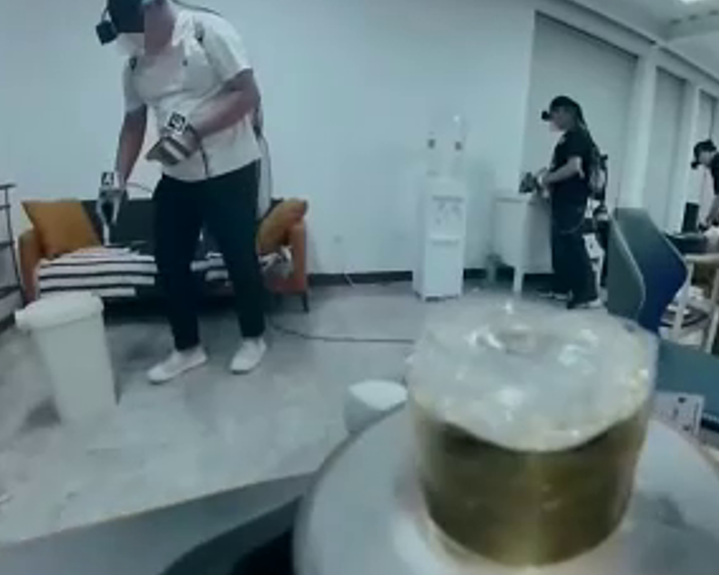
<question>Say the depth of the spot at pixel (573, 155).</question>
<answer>About 217 centimetres.</answer>
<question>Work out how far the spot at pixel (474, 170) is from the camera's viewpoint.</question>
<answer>About 303 centimetres.</answer>
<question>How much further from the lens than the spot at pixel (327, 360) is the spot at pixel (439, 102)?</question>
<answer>About 98 centimetres.</answer>
